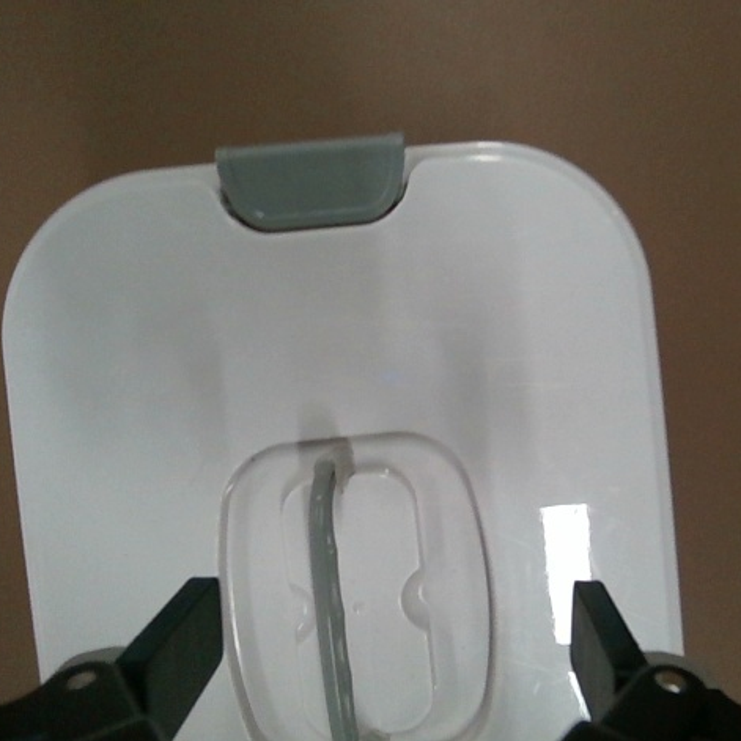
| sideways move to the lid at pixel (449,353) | Right: 15 millimetres. |
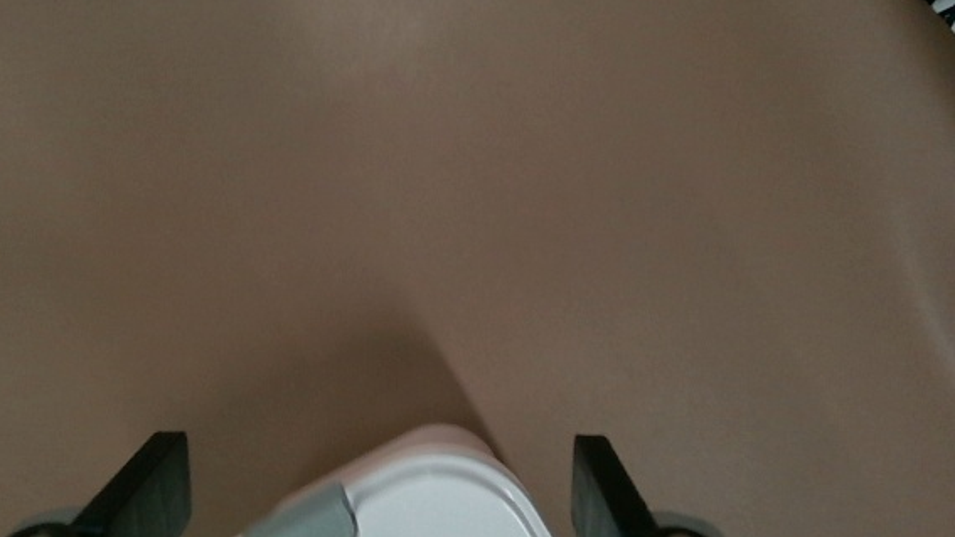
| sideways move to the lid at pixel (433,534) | Right: 17 millimetres. |
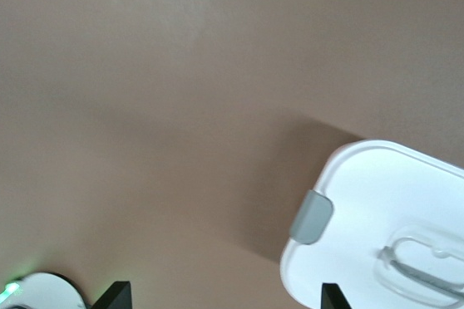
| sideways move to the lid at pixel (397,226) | Right: 189 millimetres. |
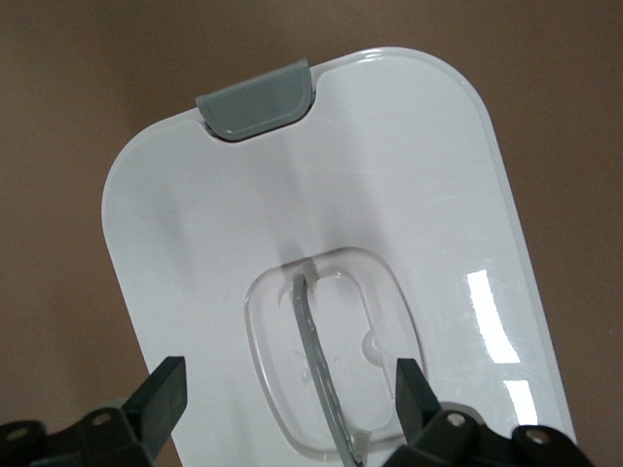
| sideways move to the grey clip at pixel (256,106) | Left: 21 millimetres. |
